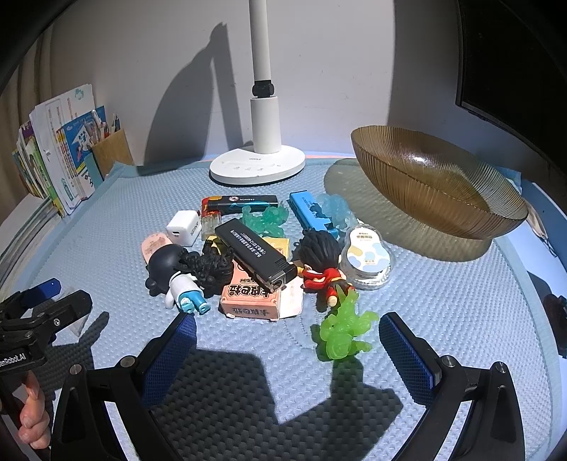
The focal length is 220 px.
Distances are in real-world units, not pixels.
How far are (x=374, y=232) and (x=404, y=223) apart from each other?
0.215 ft

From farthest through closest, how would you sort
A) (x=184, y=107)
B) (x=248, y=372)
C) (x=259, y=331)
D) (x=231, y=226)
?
(x=184, y=107) > (x=231, y=226) > (x=259, y=331) > (x=248, y=372)

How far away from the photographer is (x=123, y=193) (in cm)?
32.4

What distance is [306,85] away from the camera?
31.7 centimetres

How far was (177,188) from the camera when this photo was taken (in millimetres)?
311

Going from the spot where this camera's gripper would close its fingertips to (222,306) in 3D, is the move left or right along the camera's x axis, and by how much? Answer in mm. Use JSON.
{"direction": "left", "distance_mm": 46}

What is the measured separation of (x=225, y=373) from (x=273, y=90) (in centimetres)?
37.7

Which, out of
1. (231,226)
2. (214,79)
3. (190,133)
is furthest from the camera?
(190,133)

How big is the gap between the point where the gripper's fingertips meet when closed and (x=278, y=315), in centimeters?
2.0

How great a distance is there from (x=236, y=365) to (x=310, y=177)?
26.4 centimetres

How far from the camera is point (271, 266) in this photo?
0.488 feet

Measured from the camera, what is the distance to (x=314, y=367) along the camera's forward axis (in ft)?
0.416

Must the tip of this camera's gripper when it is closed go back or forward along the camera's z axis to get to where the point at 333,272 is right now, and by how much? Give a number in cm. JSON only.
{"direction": "forward", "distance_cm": 3.3}

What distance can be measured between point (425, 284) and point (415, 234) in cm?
7.1

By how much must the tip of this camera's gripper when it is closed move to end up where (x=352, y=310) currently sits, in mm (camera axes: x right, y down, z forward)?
(43, 3, 8)

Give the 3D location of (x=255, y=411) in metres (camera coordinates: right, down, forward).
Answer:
(-0.018, 0.097, 0.106)

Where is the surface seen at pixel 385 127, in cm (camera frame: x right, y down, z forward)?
(16.8, -21.0, 30.1)

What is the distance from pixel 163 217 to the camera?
0.257m

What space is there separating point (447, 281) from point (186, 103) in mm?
531

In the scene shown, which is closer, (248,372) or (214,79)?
(248,372)

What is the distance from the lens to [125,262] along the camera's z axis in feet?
0.653

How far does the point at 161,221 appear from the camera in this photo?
250mm

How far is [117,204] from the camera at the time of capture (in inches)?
11.61

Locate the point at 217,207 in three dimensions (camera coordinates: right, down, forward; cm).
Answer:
(-7.7, -4.9, 23.5)

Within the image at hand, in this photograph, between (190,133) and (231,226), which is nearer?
(231,226)

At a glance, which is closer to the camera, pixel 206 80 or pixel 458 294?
pixel 458 294

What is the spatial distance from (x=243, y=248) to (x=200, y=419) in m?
0.127
